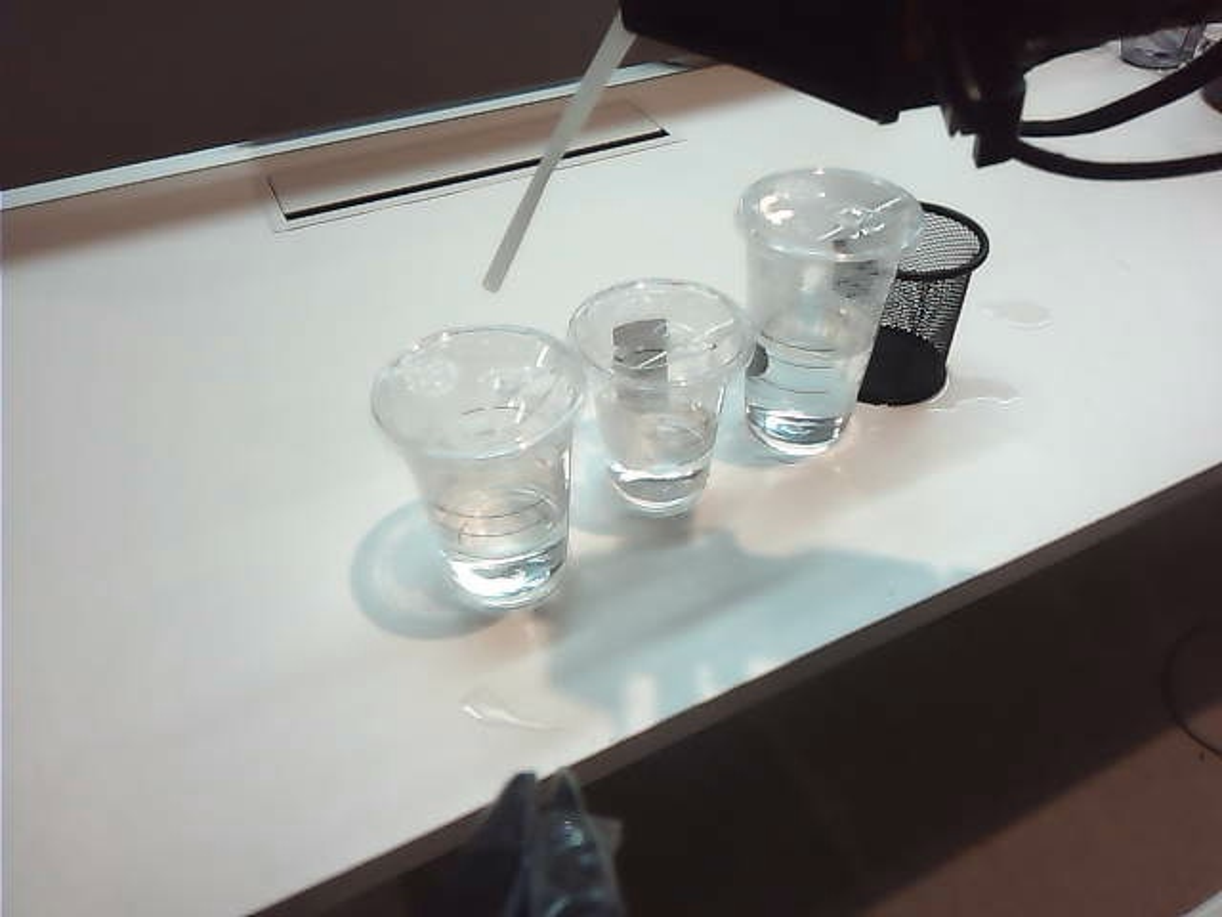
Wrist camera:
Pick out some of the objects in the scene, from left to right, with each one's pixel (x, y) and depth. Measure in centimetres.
- clear plastic cup: [482, 419]; 37.7 cm
- clear plastic cup: [659, 356]; 43.5 cm
- clear plastic cup: [825, 247]; 43.0 cm
- black mesh pen holder: [923, 306]; 51.4 cm

